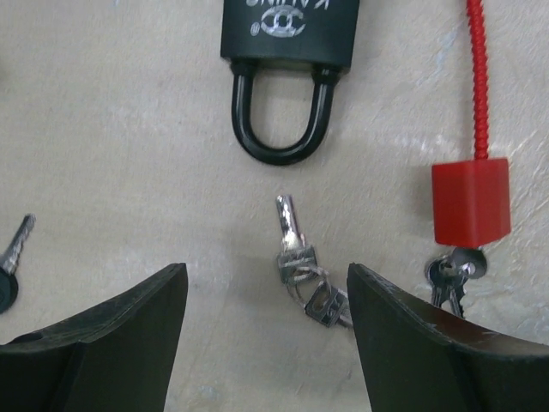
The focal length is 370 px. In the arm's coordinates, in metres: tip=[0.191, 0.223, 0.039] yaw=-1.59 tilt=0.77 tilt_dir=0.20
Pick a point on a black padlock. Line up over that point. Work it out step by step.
Black padlock: pixel (292, 34)
Spot straight below the gripper: (278, 263)
Error right in the image ≈ 0.011 m
Error up in the image ≈ 0.092 m
Image right, in the arm's axes = (cos(yaw), sin(yaw)) = (cos(-1.59), sin(-1.59)) = (-0.019, -1.000)
Image up, in the arm's axes = (-sin(yaw), cos(yaw)) = (1.000, -0.019)
Move = error right × image right + error up × image up = 0.011 × (-0.019, -1.000) + 0.092 × (1.000, -0.019) = (0.092, -0.013) m
New position = tip + move = (0.191, 0.223) + (0.092, -0.013) = (0.283, 0.210) m
Distance to move = √(0.092² + (-0.013)²) = 0.093 m
Already lined up (within 0.02 m)? 0.093 ≥ 0.02, so no
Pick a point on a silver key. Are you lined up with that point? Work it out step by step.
Silver key: pixel (8, 262)
Spot straight below the gripper: (278, 263)
Error right in the image ≈ -0.149 m
Error up in the image ≈ -0.005 m
Image right, in the arm's axes = (cos(yaw), sin(yaw)) = (cos(-1.59), sin(-1.59)) = (-0.019, -1.000)
Image up, in the arm's axes = (-sin(yaw), cos(yaw)) = (1.000, -0.019)
Move = error right × image right + error up × image up = -0.149 × (-0.019, -1.000) + (-0.005) × (1.000, -0.019) = (-0.002, 0.149) m
New position = tip + move = (0.191, 0.223) + (-0.002, 0.149) = (0.189, 0.372) m
Distance to move = √((-0.002)² + 0.149²) = 0.149 m
Lined up (within 0.02 m)? 0.149 ≥ 0.02, so no
